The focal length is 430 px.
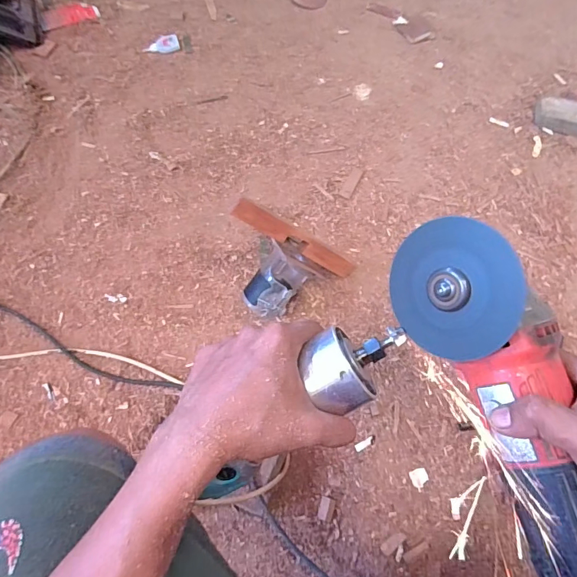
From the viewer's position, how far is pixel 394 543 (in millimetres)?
604

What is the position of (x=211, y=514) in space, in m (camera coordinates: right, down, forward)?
(-0.110, 0.321, 0.611)

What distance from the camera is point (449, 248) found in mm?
280

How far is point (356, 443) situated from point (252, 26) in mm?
1019

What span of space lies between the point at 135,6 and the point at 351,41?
57.3 centimetres

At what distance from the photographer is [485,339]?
0.268 metres

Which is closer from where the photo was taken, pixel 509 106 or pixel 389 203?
pixel 389 203

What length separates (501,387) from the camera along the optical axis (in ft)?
0.905

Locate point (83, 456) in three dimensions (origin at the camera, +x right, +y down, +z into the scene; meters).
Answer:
(-0.140, 0.114, 0.293)

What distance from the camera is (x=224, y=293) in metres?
0.759

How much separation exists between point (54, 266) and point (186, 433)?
64.1cm

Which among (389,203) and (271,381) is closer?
(271,381)

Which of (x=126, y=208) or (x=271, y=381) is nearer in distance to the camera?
(x=271, y=381)

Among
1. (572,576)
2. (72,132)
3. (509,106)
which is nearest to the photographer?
(572,576)

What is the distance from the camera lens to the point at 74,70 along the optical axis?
996 millimetres

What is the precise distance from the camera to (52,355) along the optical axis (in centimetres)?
70.2

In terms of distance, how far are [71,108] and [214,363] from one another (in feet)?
2.878

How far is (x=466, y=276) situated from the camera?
271mm

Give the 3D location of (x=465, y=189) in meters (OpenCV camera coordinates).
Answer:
(0.366, -0.205, 0.886)

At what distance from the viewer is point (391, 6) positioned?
3.835 ft

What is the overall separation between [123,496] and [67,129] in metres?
0.889

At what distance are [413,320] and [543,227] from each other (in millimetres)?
700

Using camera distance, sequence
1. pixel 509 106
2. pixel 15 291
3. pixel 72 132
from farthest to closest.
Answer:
pixel 509 106 > pixel 72 132 > pixel 15 291
